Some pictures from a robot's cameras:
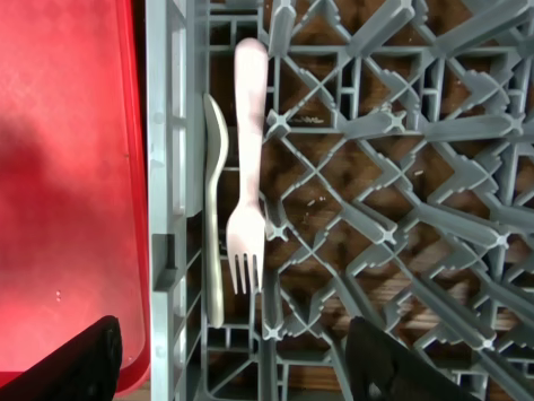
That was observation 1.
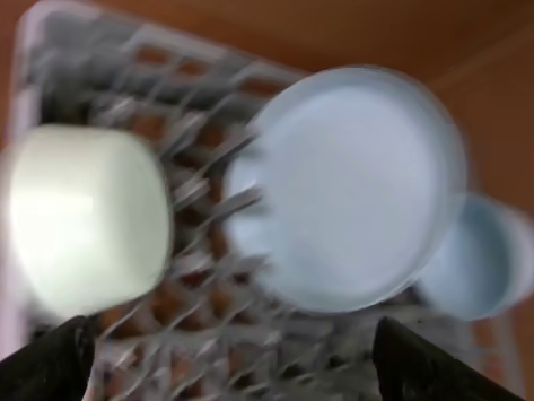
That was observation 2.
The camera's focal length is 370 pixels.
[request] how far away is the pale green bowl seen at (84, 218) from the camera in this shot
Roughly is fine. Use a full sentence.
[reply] From where the picture was taken, the pale green bowl seen at (84, 218) is about 7 inches away.
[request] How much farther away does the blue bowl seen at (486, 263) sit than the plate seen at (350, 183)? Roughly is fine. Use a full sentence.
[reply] Relative to the plate seen at (350, 183), the blue bowl seen at (486, 263) is further back by 3 inches.
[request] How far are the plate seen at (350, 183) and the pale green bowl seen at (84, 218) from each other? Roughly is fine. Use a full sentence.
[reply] The plate seen at (350, 183) and the pale green bowl seen at (84, 218) sit about 8 inches from each other.
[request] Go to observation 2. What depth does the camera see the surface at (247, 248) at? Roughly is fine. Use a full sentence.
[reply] The estimated depth of the surface at (247, 248) from the camera is 13 inches.
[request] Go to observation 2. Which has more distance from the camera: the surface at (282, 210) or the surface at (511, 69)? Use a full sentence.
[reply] Between the surface at (511, 69) and the surface at (282, 210), the one lying at greater depth is the surface at (511, 69).
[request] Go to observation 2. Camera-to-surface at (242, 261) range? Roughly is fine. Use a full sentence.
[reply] Seen from the camera, the surface at (242, 261) lies at a depth of 11 inches.
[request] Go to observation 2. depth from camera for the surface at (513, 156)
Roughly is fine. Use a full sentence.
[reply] Measured from the camera, the surface at (513, 156) is 21 inches away.
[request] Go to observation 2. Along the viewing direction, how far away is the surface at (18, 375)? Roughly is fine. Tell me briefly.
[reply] The surface at (18, 375) is at a depth of 2 inches.
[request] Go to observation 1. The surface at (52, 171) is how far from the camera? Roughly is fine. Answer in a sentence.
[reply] The distance from the camera to the surface at (52, 171) comes out to 10 inches.
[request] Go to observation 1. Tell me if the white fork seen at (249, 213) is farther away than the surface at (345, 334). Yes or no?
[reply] No
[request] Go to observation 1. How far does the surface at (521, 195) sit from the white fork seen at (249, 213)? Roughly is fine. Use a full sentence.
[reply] The white fork seen at (249, 213) and the surface at (521, 195) are 7 inches apart.
